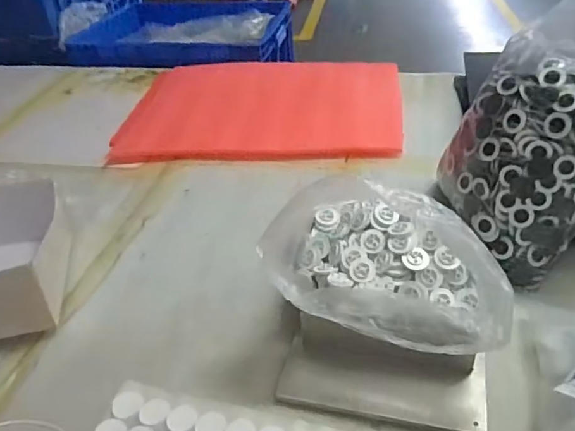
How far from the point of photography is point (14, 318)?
555mm

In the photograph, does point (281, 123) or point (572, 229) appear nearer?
point (572, 229)

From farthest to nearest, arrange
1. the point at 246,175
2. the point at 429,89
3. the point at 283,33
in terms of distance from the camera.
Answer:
the point at 283,33 → the point at 429,89 → the point at 246,175

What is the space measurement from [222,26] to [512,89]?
43.62 inches

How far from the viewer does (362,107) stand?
976mm

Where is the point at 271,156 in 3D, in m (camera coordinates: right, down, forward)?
(-0.029, -0.104, 0.892)

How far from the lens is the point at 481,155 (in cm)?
58.8

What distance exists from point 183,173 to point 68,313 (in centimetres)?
31.9

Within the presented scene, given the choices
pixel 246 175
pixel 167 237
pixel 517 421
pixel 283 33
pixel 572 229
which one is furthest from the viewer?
pixel 283 33

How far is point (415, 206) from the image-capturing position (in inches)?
17.04

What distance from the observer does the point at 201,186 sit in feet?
2.701

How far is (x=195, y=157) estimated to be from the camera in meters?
0.897

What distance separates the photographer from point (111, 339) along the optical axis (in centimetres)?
57.5

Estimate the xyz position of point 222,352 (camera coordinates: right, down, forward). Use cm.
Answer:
(-7.1, 15.0, 55.4)

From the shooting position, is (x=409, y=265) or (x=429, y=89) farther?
(x=429, y=89)

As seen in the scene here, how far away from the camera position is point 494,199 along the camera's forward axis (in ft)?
1.896

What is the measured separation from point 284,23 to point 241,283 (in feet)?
3.120

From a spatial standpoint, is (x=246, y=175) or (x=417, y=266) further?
(x=246, y=175)

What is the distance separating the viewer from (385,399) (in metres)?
0.488

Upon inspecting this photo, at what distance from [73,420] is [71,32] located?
3.639 ft

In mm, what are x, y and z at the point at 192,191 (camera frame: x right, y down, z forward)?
(-152, -39, 816)

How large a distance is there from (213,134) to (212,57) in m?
0.390

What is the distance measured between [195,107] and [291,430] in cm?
72.4
